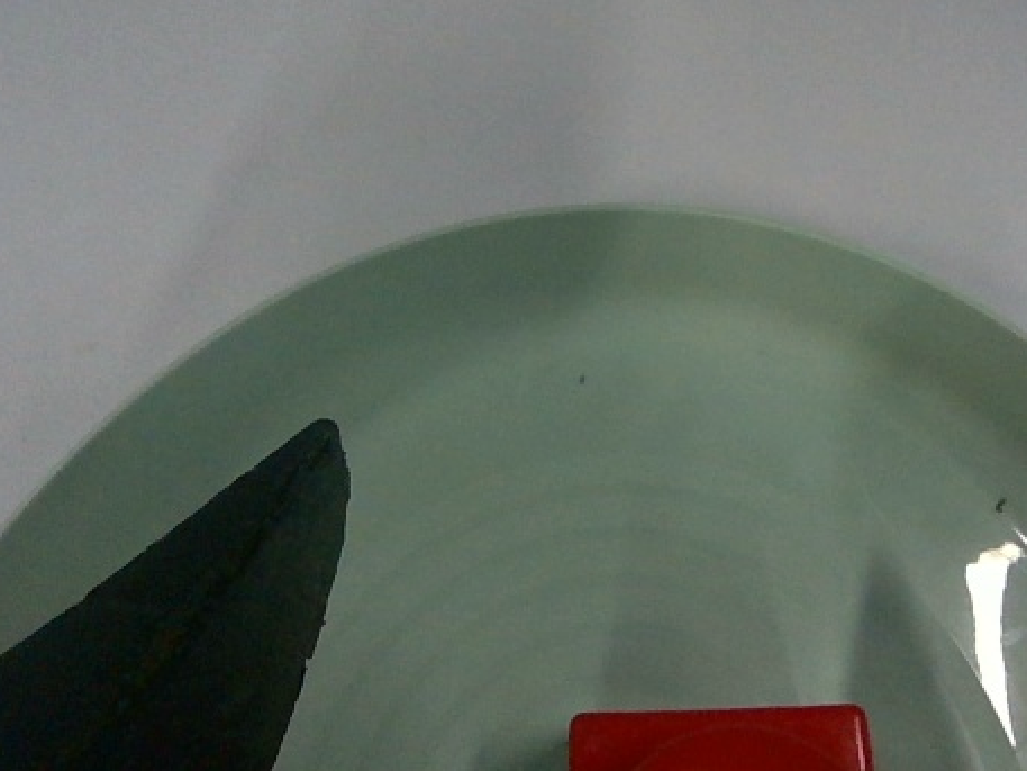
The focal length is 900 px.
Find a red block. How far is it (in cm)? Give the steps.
Position in the image: (774, 738)
Opposite edges: (569, 739), (868, 739)
Size in the image = 868 - 569 = 299 px
Actual size ≈ 3.4 cm
Depth = focal length · actual size / size in the image = 900 · 3.4 / 299 = 10.2 cm
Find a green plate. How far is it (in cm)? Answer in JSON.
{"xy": [679, 457], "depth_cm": 14.1}
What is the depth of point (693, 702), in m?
0.123
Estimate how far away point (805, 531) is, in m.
0.135
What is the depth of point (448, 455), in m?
0.141
